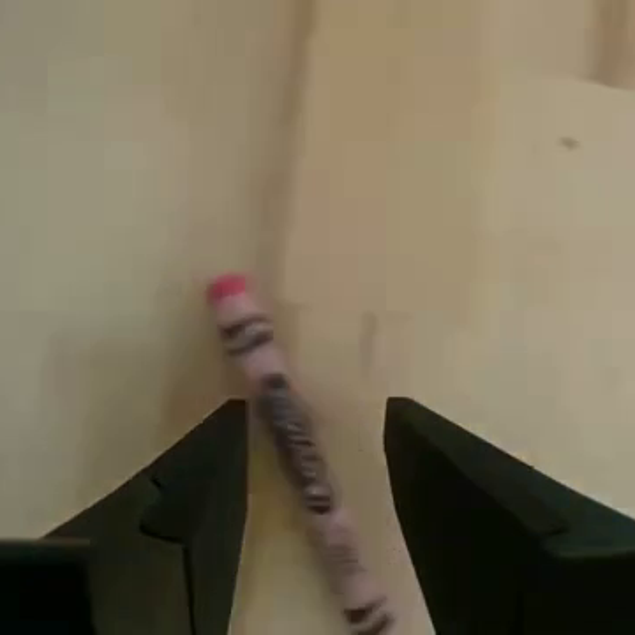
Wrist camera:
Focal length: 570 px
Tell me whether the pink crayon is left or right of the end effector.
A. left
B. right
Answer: A
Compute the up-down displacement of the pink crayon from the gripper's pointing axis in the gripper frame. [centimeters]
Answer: Up by 1.4 cm
